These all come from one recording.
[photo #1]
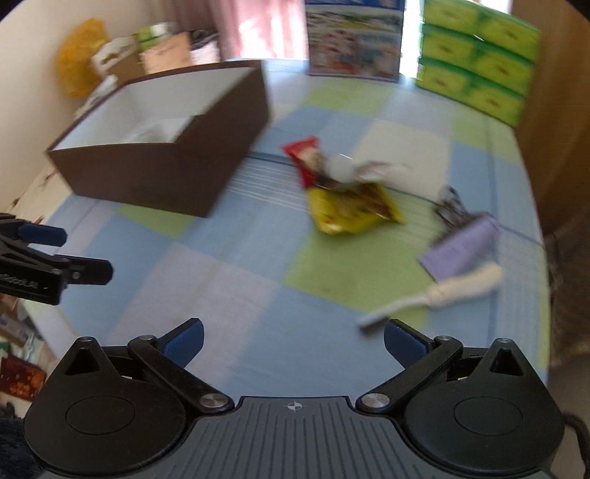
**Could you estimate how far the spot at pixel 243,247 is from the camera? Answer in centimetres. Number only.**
29.9

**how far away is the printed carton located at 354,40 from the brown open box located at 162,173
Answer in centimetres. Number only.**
49.3

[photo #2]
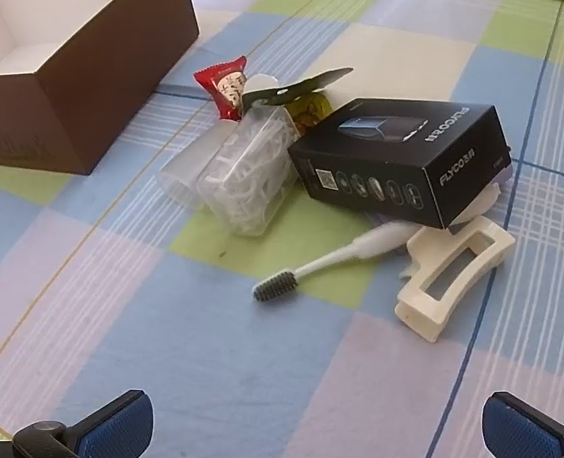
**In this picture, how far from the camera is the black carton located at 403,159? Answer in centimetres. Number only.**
27.5

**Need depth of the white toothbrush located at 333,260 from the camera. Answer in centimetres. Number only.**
32.2

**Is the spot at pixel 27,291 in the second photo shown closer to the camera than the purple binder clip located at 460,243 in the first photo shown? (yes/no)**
no

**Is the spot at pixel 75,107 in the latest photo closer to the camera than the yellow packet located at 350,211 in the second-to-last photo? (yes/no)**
no

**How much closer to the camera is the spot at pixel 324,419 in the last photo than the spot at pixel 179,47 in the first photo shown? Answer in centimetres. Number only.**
76.1

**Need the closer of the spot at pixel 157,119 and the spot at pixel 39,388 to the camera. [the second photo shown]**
spot at pixel 39,388

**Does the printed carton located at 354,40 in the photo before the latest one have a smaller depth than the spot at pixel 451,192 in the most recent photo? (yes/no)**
no

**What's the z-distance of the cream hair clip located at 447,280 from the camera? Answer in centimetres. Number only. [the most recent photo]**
30.0

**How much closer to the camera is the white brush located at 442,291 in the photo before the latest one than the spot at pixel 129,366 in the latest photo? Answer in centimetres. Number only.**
7.0

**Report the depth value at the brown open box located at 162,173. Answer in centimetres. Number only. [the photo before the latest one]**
27.3

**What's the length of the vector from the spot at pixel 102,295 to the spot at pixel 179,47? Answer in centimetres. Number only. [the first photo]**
138.6

